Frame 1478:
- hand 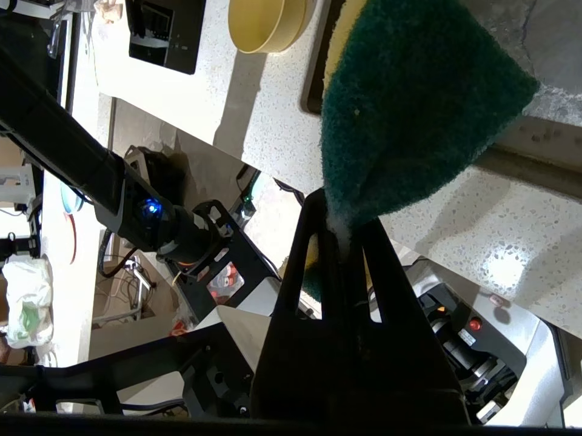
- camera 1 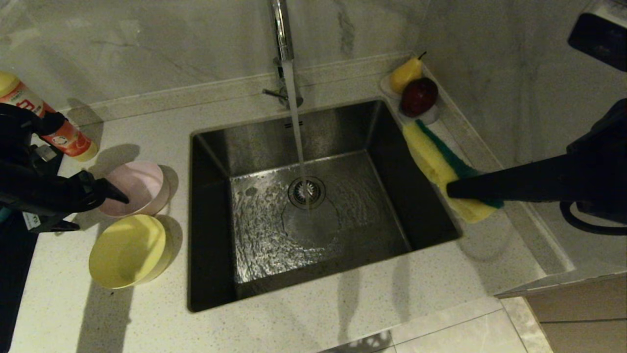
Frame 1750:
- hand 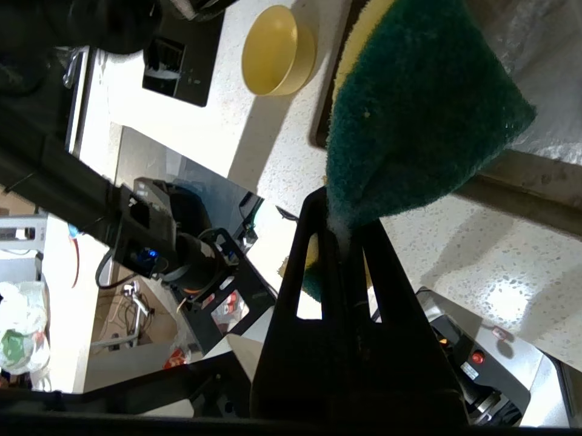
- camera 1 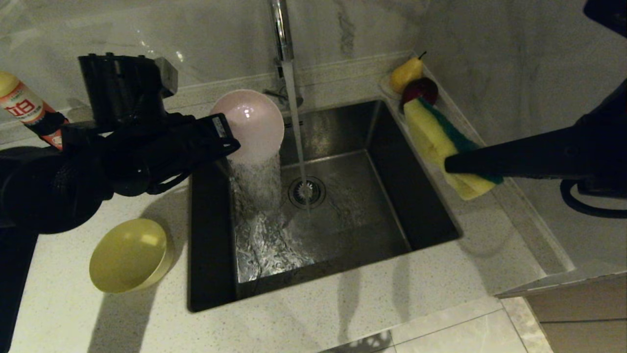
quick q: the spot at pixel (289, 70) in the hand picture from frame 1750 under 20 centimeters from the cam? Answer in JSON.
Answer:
{"answer": false}
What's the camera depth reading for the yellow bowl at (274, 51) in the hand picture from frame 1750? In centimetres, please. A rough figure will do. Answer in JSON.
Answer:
{"answer_cm": 62}
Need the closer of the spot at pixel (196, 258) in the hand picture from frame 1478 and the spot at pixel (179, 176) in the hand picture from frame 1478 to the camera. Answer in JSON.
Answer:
{"answer": "spot at pixel (196, 258) in the hand picture from frame 1478"}
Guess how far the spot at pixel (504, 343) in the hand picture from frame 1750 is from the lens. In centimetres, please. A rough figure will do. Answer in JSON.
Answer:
{"answer_cm": 91}
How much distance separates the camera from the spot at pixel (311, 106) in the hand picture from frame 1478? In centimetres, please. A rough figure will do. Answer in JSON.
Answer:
{"answer_cm": 53}
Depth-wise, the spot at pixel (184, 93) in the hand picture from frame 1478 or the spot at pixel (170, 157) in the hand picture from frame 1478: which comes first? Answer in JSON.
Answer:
{"answer": "spot at pixel (184, 93) in the hand picture from frame 1478"}
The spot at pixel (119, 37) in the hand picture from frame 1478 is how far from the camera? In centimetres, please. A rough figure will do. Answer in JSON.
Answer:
{"answer_cm": 100}
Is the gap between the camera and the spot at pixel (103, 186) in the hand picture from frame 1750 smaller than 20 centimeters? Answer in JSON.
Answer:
{"answer": false}
